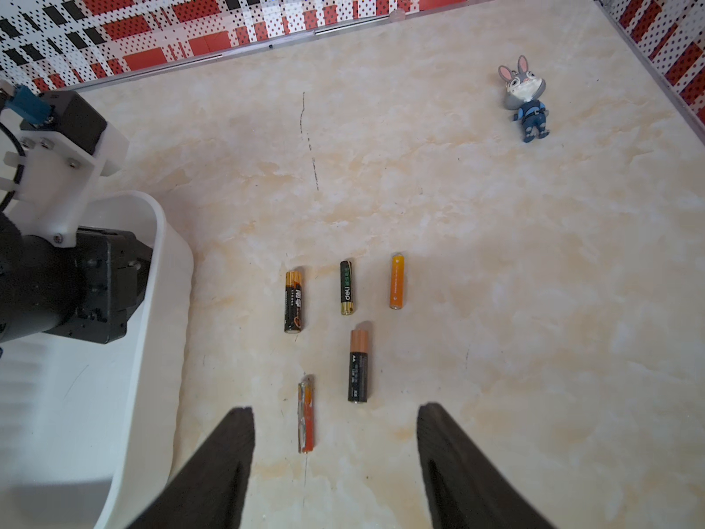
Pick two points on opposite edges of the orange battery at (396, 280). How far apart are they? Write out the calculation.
Real span ~ 4.5 cm
Edges: (396, 309), (397, 253)
Span in pixels = sqrt((397 - 396)**2 + (309 - 253)**2) = 56 px
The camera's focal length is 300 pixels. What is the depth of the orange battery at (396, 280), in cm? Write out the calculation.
Distance from the camera = focal length * real span / span in pixels = 300 * 4.5 / 56 = 24.1 cm
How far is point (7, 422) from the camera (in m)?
0.25
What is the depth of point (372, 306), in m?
0.25
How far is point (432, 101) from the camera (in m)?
0.34
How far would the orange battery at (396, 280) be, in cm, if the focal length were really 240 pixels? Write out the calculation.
Distance from the camera = focal length * real span / span in pixels = 240 * 4.5 / 56 = 19.3 cm
